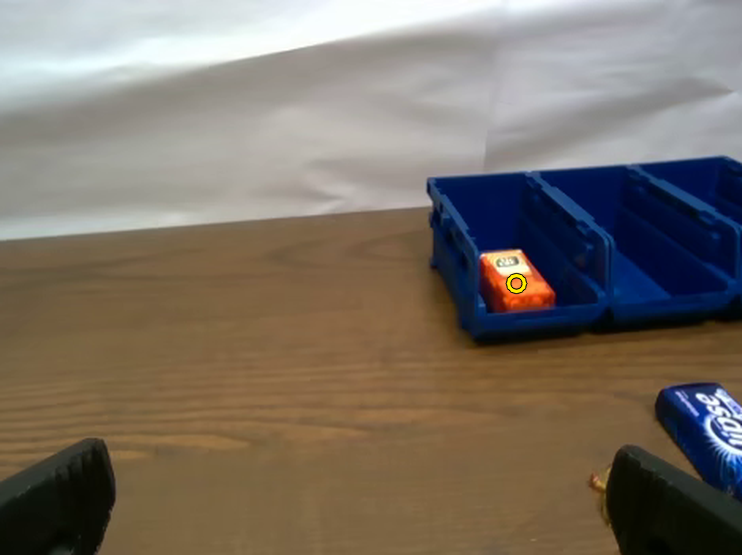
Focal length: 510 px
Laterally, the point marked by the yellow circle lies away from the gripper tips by 10.7 cm to the right.
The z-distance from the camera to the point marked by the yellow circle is 38.8 cm.
